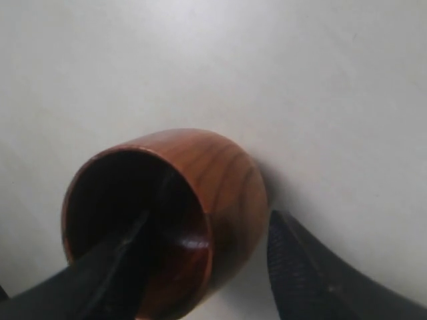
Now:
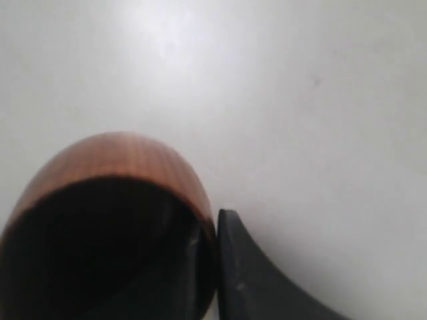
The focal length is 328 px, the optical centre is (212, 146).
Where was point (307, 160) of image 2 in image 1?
[328, 32]
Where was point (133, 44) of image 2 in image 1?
out of view
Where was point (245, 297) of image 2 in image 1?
on the gripper
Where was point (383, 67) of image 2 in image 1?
out of view
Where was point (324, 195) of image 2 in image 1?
[349, 73]
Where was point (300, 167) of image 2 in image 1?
[319, 41]
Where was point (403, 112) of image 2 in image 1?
out of view
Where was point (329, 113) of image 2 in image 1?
out of view
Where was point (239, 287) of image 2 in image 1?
on the gripper
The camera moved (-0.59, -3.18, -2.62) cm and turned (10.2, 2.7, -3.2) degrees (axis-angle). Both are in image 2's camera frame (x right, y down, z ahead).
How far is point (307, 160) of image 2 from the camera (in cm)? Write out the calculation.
In image 1: (328, 32)
Lens distortion: small
Without the rotation = (328, 32) rotated by (-10.2, -2.7, 3.2) degrees = (311, 101)
Disparity in y = 101 − 160 = -59 px
Pixels from centre = 101 − 146 = -45 px
Depth = (focal length × move down − pixels from centre × move ahead) / disparity = (328 × (-3.18) − (-45) × (-2.62)) / (-59) = (-1043.04 − 117.9) / (-59) = -1160.94 / (-59) = 19.7 cm
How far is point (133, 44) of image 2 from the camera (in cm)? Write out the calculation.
In image 1: out of view, so can't triangulate
Depth ≈ 25.0 cm
